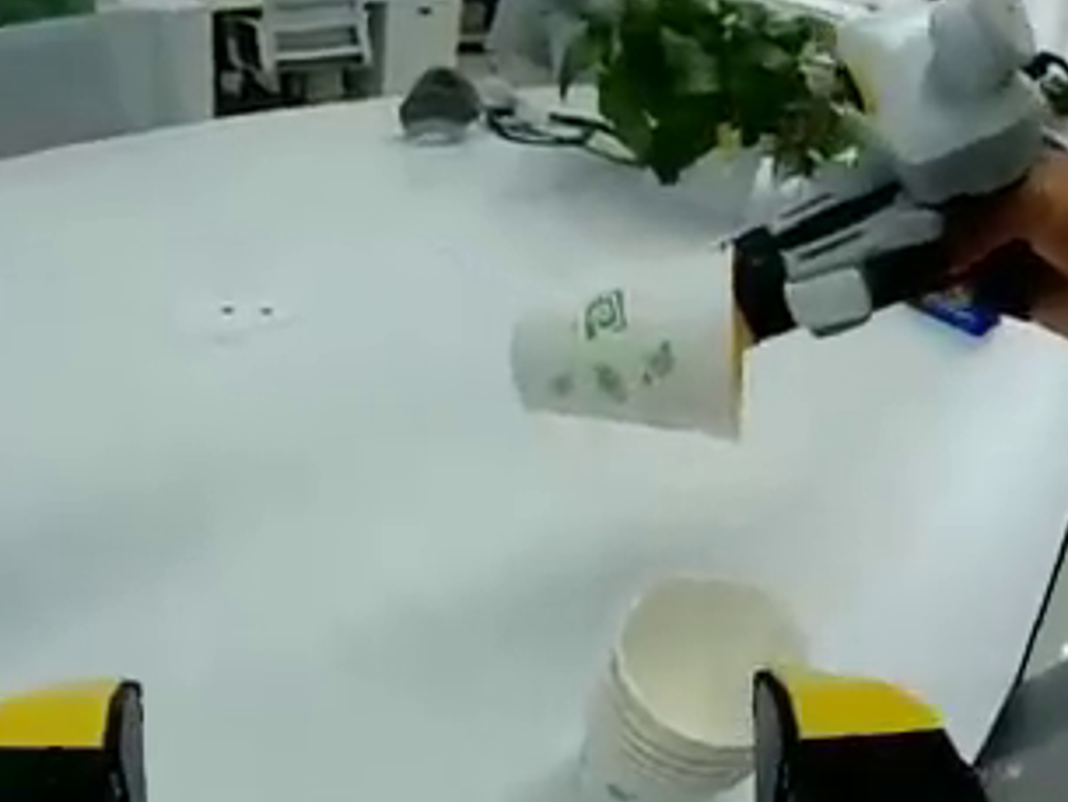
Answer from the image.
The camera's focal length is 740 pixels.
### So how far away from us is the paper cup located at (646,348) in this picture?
26.0 cm

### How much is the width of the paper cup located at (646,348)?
5.4 cm

